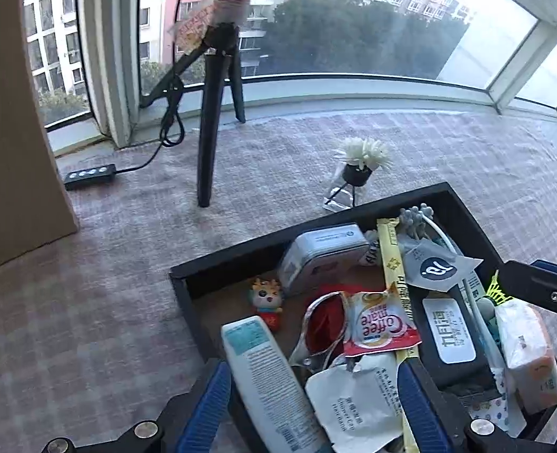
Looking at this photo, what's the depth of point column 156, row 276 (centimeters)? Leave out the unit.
29.1
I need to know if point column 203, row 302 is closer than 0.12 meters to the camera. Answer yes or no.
No.
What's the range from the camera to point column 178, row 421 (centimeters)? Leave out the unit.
7.2
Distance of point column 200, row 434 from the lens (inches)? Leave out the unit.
2.9
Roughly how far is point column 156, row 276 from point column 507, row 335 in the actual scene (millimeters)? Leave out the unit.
334
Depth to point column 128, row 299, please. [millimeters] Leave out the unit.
272
